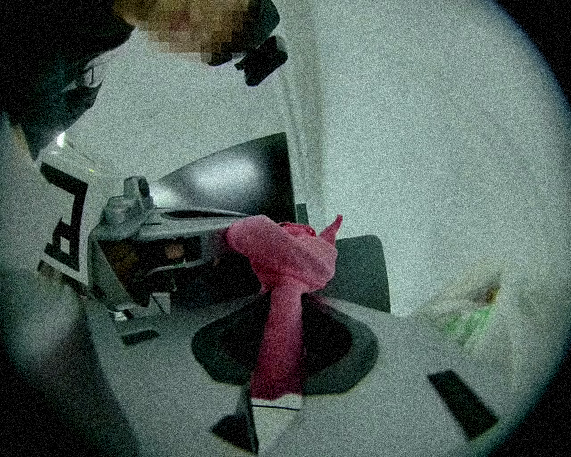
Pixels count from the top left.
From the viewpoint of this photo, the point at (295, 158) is 7 feet away.
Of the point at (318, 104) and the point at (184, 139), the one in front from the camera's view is the point at (318, 104).
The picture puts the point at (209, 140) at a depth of 7 feet.
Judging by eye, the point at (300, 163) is 8 feet from the camera.
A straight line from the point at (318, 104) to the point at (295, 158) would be 3 feet long.
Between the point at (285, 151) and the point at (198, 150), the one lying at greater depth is the point at (198, 150).
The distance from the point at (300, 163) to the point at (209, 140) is 6 feet.
